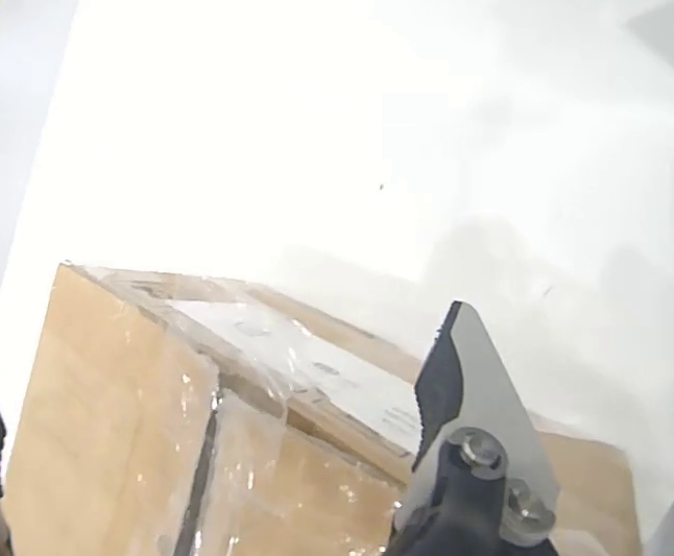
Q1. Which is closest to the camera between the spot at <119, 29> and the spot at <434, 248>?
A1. the spot at <434, 248>

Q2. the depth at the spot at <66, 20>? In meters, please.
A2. ~1.460m

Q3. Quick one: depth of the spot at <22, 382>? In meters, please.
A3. ~0.483m

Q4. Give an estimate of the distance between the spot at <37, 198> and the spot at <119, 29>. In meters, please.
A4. ~0.204m

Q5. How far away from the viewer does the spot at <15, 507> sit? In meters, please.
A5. ~0.227m

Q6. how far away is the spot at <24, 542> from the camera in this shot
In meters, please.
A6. ~0.222m

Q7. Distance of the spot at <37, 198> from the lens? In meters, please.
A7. ~0.497m

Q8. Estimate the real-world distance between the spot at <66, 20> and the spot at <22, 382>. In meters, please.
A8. ~1.478m

